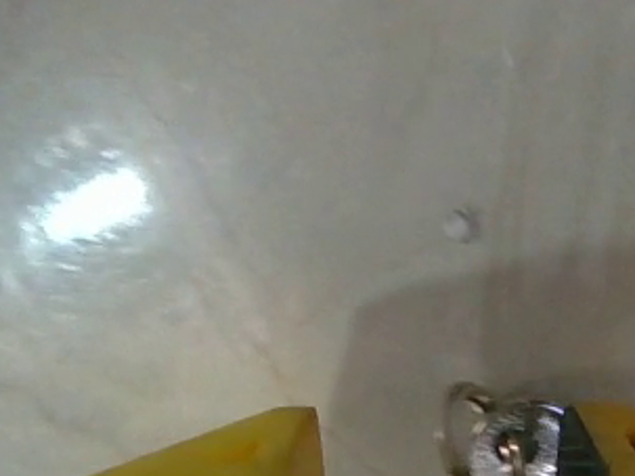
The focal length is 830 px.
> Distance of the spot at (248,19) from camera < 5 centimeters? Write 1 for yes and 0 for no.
0
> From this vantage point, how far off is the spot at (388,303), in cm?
around 10.2 centimeters
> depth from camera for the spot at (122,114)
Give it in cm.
around 10.6 centimeters
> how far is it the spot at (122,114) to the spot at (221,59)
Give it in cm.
around 1.5 centimeters
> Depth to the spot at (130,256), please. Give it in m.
around 0.109 meters
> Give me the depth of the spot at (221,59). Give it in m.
around 0.101 meters
